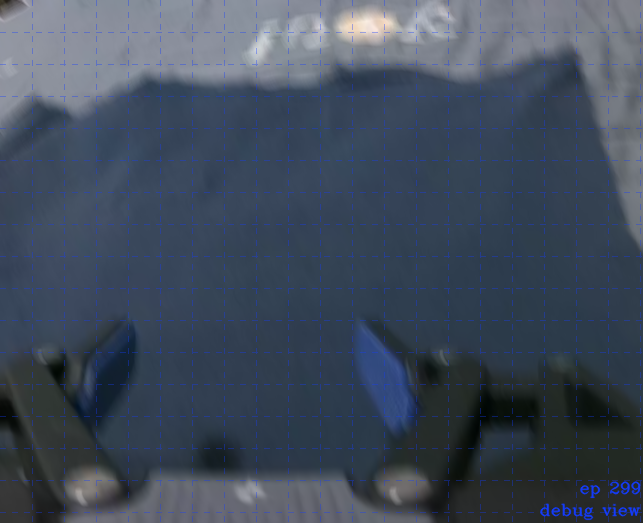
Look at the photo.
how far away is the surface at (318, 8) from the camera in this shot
51.7 centimeters

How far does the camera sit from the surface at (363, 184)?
29.1 centimeters

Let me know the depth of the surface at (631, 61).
35.6 centimeters

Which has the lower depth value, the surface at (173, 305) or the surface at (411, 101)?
The surface at (173, 305)

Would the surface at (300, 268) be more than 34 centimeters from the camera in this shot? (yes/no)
No

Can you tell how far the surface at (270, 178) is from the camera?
30.9 centimeters

